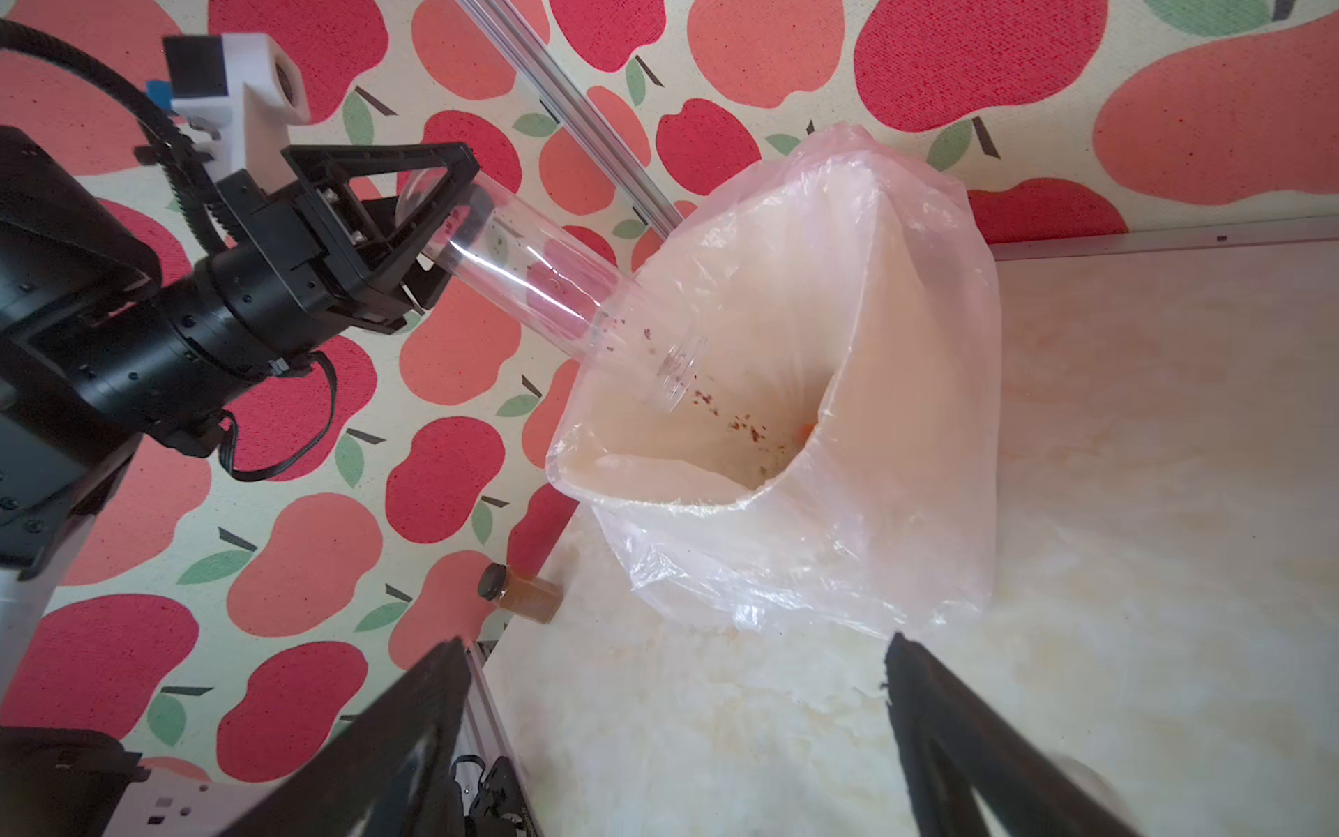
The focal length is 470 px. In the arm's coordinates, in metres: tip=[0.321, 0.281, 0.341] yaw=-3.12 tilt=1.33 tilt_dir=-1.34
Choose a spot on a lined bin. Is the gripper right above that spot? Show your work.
Lined bin: at (652, 494)
Going straight down, the gripper lands at: (1034, 831)
Gap right in the picture ≈ -0.067 m
Gap up in the picture ≈ 0.104 m
Picture right, in the arm's axes = (cos(yaw), sin(yaw)) = (cos(-3.12), sin(-3.12)) = (-1.000, -0.022)
Picture up, in the arm's axes = (-sin(yaw), cos(yaw)) = (0.022, -1.000)
Move = gap right × picture right + gap up × picture up = -0.067 × (-1.000, -0.022) + 0.104 × (0.022, -1.000) = (0.069, -0.103) m
Goal = tip + move = (0.321, 0.281) + (0.069, -0.103) = (0.390, 0.178) m
Distance to move = √(0.069² + (-0.103)²) = 0.124 m
Lined up (within 0.02 m)? 0.124 ≥ 0.02, so no
